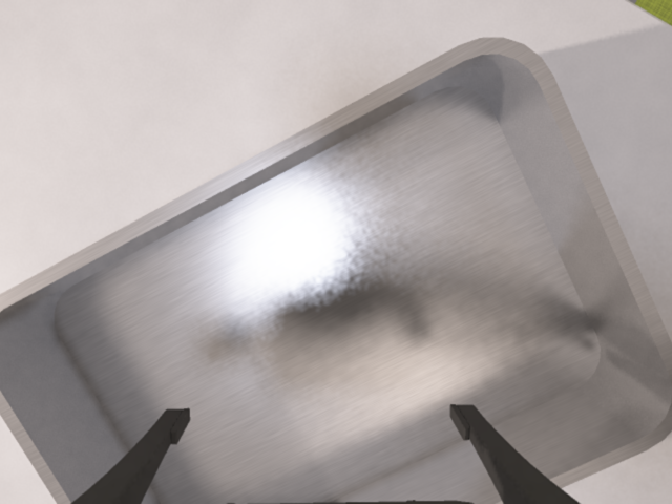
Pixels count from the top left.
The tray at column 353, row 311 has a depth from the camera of 18.3 centimeters.
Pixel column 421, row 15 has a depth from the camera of 17.1 centimeters.
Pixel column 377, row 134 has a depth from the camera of 17.4 centimeters.
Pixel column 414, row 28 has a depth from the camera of 17.2 centimeters.
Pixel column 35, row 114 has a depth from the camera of 17.4 centimeters.
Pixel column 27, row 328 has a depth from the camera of 16.6 centimeters.
